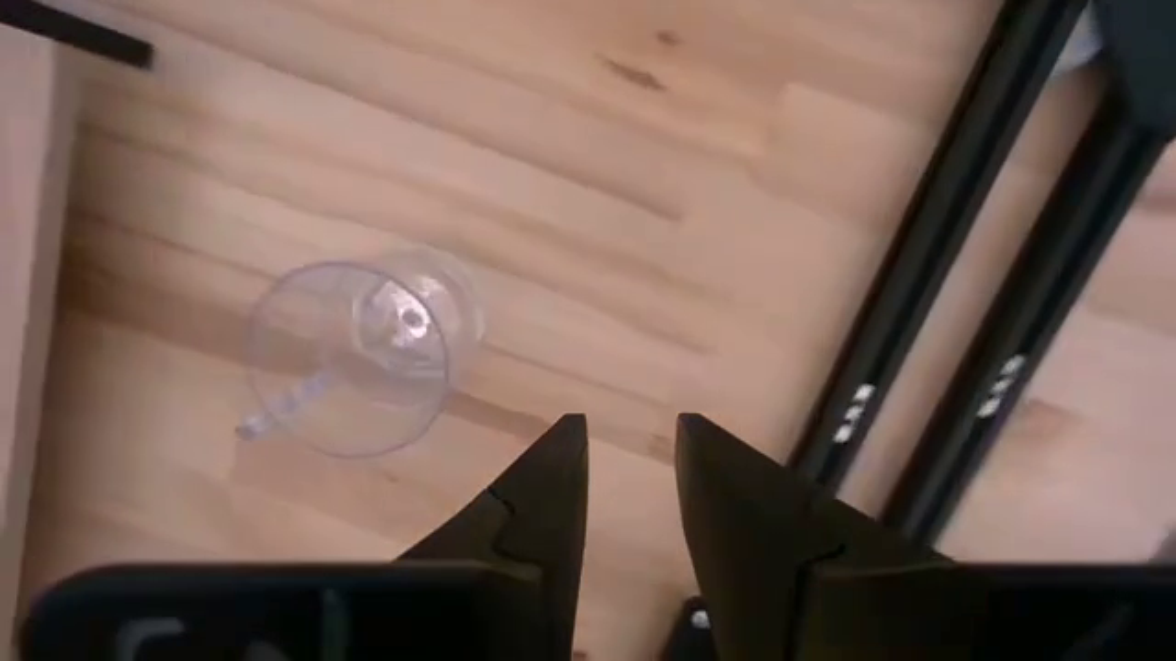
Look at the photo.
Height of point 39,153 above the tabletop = 45mm
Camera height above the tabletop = 284mm
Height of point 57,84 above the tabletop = 43mm
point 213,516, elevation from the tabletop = 0mm
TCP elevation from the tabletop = 181mm
